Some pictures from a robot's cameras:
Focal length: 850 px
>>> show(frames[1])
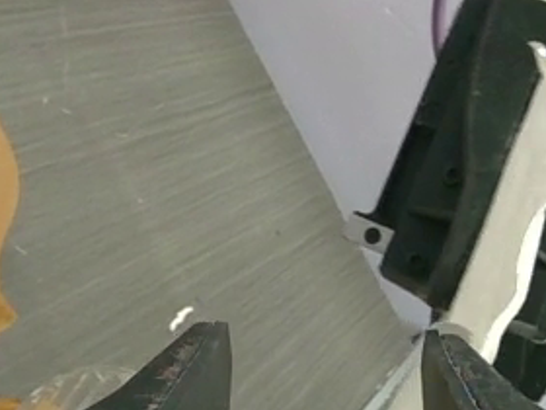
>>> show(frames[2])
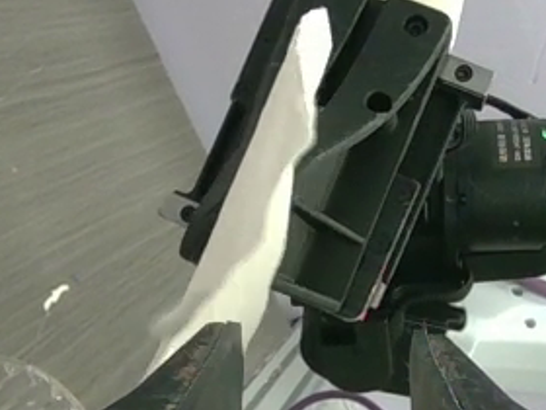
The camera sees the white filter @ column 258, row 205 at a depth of 0.207 m.
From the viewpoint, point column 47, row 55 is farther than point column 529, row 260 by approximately 0.335 m.
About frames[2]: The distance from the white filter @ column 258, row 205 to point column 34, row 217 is 0.421 m.
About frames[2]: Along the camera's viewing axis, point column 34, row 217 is 0.596 m out.
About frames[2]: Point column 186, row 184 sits 0.779 m from the camera.
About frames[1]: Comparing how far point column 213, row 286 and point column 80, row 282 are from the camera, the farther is point column 213, row 286.
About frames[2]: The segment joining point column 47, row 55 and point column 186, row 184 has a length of 0.170 m.
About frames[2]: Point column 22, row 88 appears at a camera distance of 0.637 m.
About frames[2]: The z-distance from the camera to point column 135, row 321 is 0.647 m.
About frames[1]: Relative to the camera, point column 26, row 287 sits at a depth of 0.526 m.
